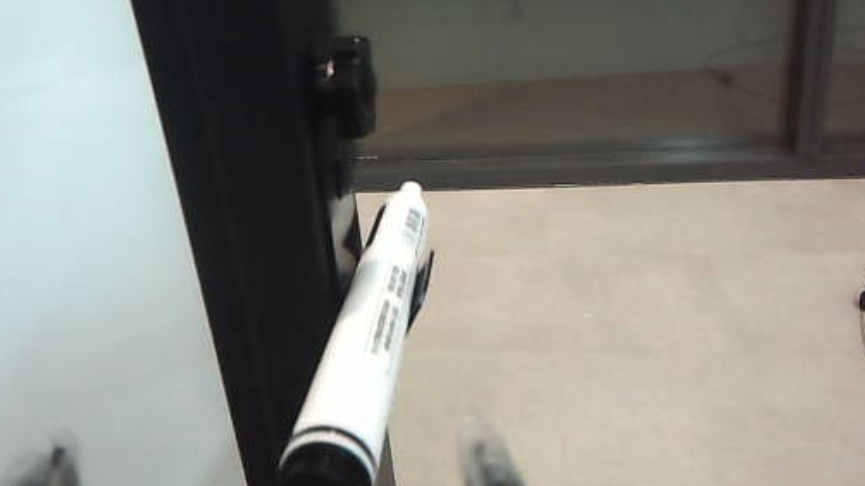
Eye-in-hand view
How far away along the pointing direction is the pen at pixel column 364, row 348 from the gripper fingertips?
4.6cm
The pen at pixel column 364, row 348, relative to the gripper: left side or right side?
right
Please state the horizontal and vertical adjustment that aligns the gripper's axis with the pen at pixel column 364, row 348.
1.2cm right; 2.9cm down
